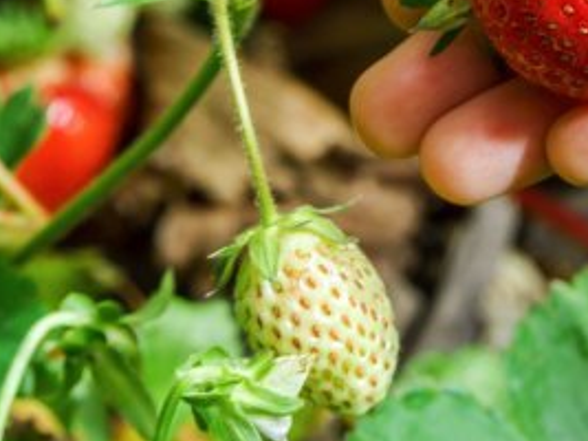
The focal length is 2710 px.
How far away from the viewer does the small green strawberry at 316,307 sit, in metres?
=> Close to 0.313 metres.
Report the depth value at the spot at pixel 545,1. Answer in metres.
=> I'd say 0.323 metres.
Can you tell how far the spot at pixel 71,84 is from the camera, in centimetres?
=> It's about 45.9 centimetres away.
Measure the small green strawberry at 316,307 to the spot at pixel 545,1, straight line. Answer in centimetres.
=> It's about 4.5 centimetres.
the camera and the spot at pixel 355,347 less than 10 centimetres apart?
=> No.
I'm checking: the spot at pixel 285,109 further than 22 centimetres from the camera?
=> Yes.
